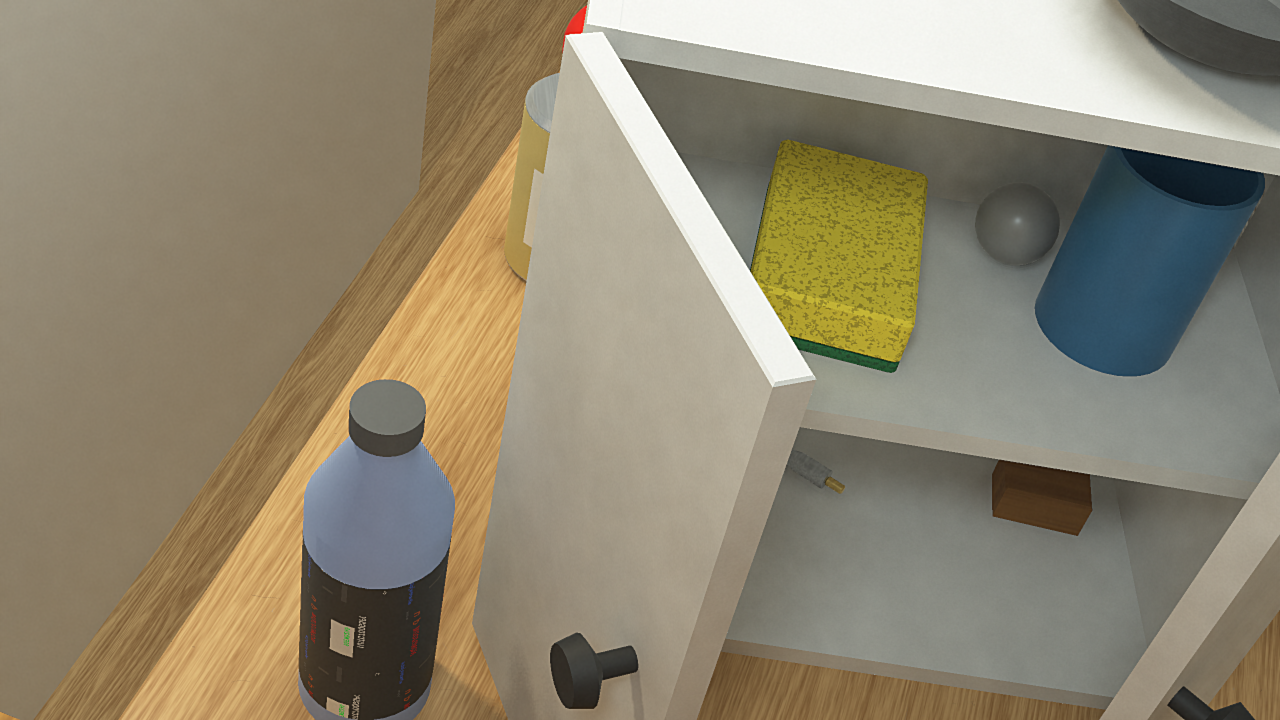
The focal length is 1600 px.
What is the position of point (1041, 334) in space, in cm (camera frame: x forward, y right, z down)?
(74.6, 18.8, -1.2)

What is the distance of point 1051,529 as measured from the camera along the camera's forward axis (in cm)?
89.1

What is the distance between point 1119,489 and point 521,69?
166.3cm

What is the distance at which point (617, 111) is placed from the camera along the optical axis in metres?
0.525

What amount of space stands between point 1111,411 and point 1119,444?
2.0 centimetres

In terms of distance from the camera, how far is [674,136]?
2.597 feet

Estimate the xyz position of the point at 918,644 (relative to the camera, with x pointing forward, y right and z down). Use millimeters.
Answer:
(821, 143, 146)

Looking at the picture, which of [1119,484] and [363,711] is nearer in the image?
[363,711]

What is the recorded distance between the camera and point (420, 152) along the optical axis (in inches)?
84.22

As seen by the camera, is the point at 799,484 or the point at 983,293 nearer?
the point at 983,293

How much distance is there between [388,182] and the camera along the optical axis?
2.048m

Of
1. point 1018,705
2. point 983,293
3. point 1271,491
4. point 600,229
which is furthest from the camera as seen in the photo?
point 1018,705

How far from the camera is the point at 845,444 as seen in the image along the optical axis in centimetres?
91.4

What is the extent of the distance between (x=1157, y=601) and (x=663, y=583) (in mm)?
400

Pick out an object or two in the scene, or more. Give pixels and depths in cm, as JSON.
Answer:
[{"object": "mug", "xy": [1142, 257], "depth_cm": 68.8}, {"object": "bottle", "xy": [374, 563], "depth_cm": 65.1}]

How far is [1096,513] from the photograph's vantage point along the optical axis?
0.908 m

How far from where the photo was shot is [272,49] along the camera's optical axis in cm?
154.5

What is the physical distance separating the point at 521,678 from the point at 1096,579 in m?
0.338
